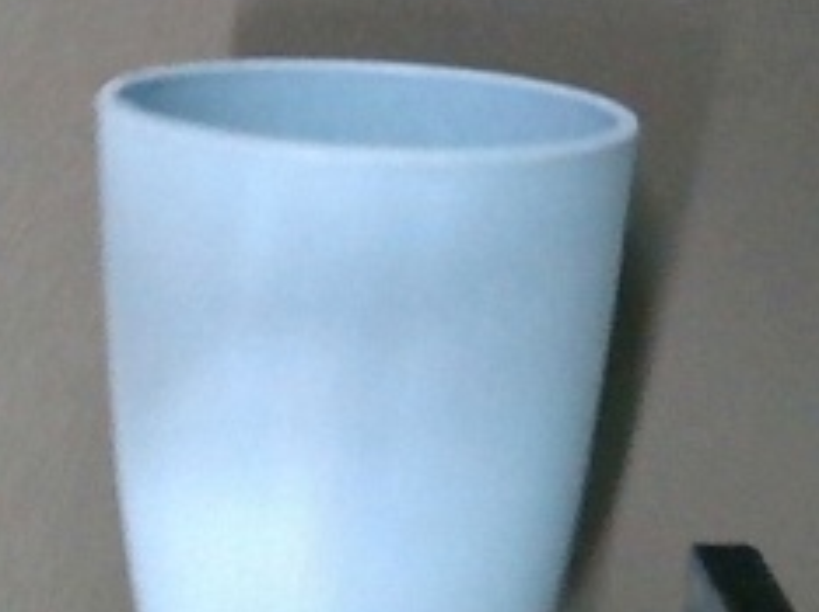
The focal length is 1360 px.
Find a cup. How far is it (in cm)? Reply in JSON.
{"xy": [362, 253], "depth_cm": 18.2}
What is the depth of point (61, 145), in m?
0.242
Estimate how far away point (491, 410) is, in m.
0.197
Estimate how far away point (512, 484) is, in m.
0.205
